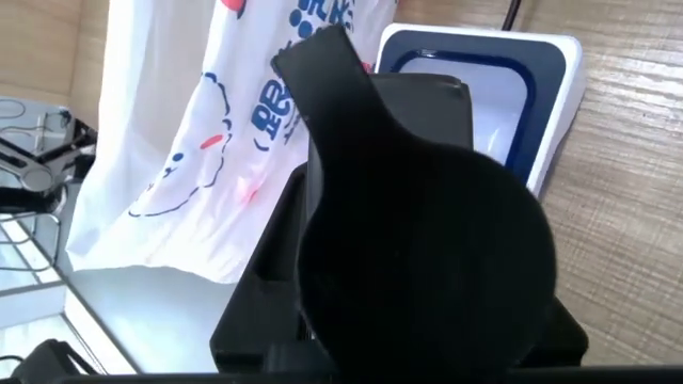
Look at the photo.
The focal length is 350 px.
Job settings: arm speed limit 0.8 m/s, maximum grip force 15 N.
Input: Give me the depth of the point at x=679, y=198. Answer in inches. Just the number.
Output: 6.6
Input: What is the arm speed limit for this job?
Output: 0.8 m/s
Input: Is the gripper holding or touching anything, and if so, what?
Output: Nothing that can be clearly seen
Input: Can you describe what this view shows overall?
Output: A large black piece with a rounded end fills the middle of the view, above a wood-grain surface. To its left is a white plastic bag printed with a cartoon face and blue lettering, and behind it is a white and dark blue device with a cable. Some metal parts and wires can be seen along the left edge.
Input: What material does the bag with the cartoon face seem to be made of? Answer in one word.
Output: Plastic
